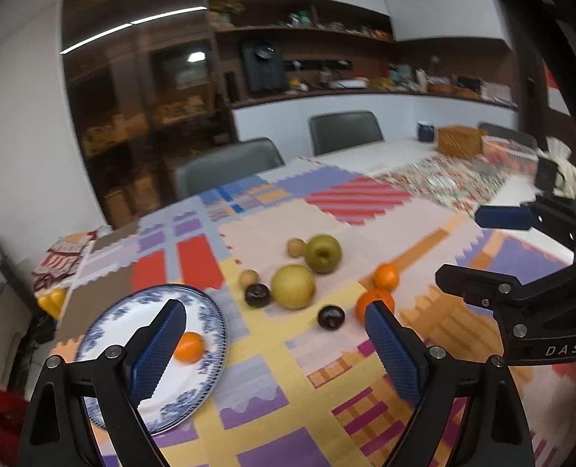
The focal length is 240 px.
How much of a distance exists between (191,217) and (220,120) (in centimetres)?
91.4

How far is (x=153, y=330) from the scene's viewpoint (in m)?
0.080

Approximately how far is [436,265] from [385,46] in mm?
2543

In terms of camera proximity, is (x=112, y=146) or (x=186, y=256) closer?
(x=186, y=256)

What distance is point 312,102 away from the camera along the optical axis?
124.9 cm

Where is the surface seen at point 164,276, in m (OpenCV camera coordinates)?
(-0.196, 0.069, 0.348)

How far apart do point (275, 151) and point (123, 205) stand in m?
0.958

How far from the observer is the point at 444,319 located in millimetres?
208

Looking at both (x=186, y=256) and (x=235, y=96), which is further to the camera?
(x=235, y=96)

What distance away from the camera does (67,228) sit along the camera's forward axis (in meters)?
1.139

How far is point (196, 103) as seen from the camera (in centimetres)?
112.9

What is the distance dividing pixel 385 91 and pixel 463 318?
1781mm

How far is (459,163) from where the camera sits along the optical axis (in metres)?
0.626

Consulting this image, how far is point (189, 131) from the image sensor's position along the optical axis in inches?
46.12

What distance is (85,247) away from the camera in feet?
3.301

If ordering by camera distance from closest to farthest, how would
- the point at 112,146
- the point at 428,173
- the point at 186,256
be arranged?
the point at 186,256, the point at 428,173, the point at 112,146

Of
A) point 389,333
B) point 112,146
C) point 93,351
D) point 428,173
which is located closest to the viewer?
point 389,333

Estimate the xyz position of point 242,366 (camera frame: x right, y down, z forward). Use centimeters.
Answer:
(-4.3, 12.8, 20.4)

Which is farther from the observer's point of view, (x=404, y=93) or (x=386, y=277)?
(x=404, y=93)

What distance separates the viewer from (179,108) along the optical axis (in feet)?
3.582

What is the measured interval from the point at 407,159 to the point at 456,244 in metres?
0.486

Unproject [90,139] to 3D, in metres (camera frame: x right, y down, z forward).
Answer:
(-1.032, -0.507, 0.891)

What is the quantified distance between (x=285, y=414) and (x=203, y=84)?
140.9cm
